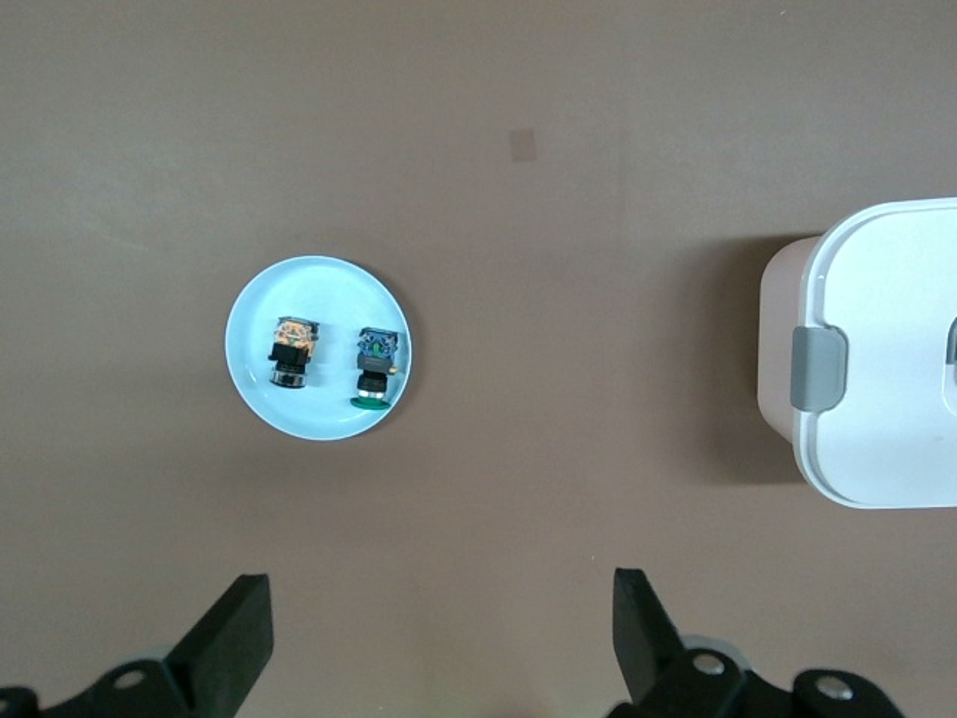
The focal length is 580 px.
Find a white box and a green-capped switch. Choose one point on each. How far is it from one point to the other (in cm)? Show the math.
White box: at (882, 373), depth ≈ 42.9 cm
Green-capped switch: at (376, 368), depth ≈ 56.2 cm
Gap across the image ≈ 40.2 cm
Depth gap = 56.2 − 42.9 = 13.3 cm
Distance = √(gap across the image² + depth gap²) = √(40.2² + 13.3²) = 42.3 cm
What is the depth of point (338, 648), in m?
0.652
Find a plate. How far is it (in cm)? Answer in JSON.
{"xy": [322, 292], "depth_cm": 57.6}
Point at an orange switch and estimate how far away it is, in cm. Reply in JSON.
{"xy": [295, 349], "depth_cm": 55.9}
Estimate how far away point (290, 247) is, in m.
0.572
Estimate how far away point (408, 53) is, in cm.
53.7
